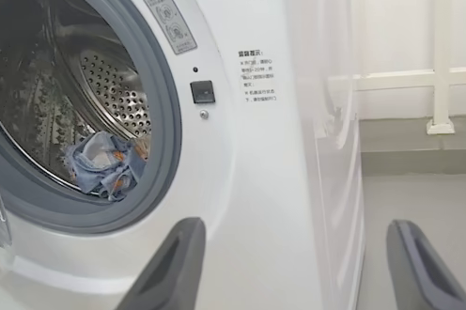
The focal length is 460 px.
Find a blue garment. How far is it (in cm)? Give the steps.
Location: (105, 163)
Endpoints: (76, 183), (136, 151)
Size in pixels = sqrt((136 - 76)**2 + (183 - 151)**2) = 68 px
True size ~ 8.9 cm
Distance from the camera = focal length * true size / size in pixels = 460 * 8.9 / 68 = 60.2 cm
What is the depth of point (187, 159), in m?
0.499
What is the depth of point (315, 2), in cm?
47.8
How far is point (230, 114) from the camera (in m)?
0.458
